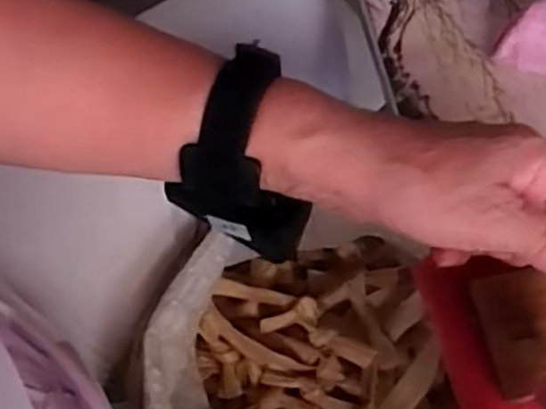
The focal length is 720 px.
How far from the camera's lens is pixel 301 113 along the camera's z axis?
0.287 metres

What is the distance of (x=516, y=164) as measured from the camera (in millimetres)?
290

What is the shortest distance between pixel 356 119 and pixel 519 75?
6.70 inches

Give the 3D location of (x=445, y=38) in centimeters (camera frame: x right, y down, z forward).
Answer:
(10.5, -10.1, 42.7)

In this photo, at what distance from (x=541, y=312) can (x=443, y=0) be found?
204mm

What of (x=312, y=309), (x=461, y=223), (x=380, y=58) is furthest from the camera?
(x=312, y=309)

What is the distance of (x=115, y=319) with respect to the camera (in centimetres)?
47.2

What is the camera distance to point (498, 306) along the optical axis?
1.137ft

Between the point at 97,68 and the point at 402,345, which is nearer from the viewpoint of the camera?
the point at 97,68

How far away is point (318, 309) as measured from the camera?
596 mm

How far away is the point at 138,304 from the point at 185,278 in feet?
0.173

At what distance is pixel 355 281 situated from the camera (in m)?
0.611

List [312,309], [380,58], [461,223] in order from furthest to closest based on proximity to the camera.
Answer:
[312,309]
[380,58]
[461,223]

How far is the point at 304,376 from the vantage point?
1.908 feet

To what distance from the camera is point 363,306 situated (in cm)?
61.1

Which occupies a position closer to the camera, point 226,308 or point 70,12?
point 70,12

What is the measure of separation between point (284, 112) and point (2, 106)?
0.114m

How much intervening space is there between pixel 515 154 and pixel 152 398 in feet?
0.856

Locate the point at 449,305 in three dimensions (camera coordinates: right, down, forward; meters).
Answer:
(0.091, 0.053, 0.367)

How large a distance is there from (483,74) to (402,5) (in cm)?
6.7

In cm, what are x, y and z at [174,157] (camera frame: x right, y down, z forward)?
(-4.2, -2.0, 31.1)

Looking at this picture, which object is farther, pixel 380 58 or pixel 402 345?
pixel 402 345

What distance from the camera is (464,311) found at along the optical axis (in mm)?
363
